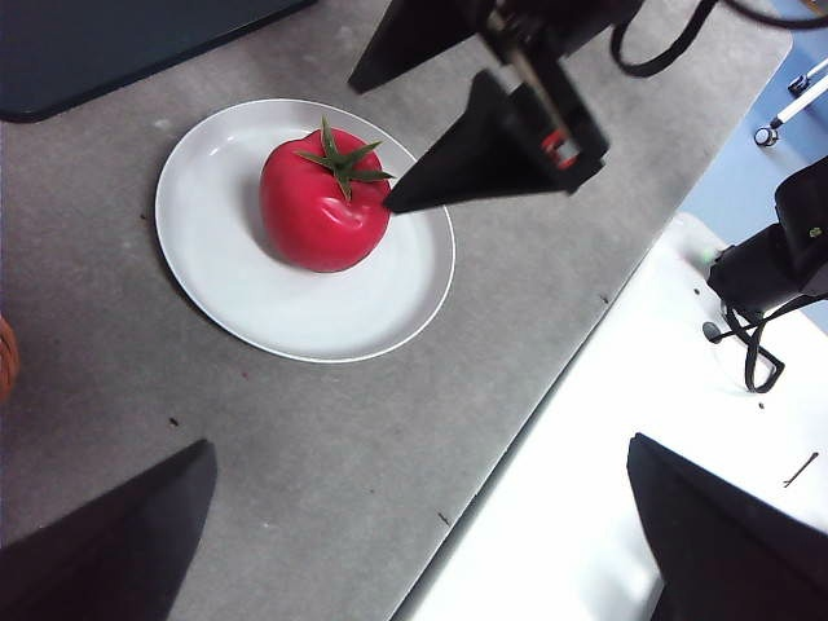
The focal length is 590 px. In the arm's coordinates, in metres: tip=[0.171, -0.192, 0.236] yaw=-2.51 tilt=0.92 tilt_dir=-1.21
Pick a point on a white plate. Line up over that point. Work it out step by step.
White plate: at (349, 316)
Going straight down, the gripper lands at: (285, 567)
Error right in the picture ~ 0.022 m
Error up in the picture ~ 0.145 m
Picture right, in the arm's axes = (cos(yaw), sin(yaw)) = (cos(-2.51), sin(-2.51)) = (-0.807, -0.590)
Picture up, in the arm's axes = (-sin(yaw), cos(yaw)) = (0.590, -0.807)
Move = error right * picture right + error up * picture up = 0.022 * (-0.807, -0.590) + 0.145 * (0.590, -0.807) = (0.068, -0.130) m
Goal = tip + move = (0.171, -0.192) + (0.068, -0.130) = (0.239, -0.322) m
Length of the move = sqrt(0.068**2 + (-0.130)**2) = 0.147 m
Lined up before moving (within 0.02 m)? 0.147 >= 0.02, so no
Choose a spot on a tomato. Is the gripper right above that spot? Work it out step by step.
Tomato: at (324, 188)
Going straight down, the gripper lands at: (285, 567)
Error right in the picture ~ -0.011 m (measured parallel to the ground, though from here the point appears right of the landing spot)
Error up in the picture ~ 0.184 m
Picture right, in the arm's axes = (cos(yaw), sin(yaw)) = (cos(-2.51), sin(-2.51)) = (-0.807, -0.590)
Picture up, in the arm's axes = (-sin(yaw), cos(yaw)) = (0.590, -0.807)
Move = error right * picture right + error up * picture up = -0.011 * (-0.807, -0.590) + 0.184 * (0.590, -0.807) = (0.117, -0.142) m
Goal = tip + move = (0.171, -0.192) + (0.117, -0.142) = (0.288, -0.334) m
Length of the move = sqrt(0.117**2 + (-0.142)**2) = 0.184 m
Lined up (within 0.02 m)? 0.184 >= 0.02, so no
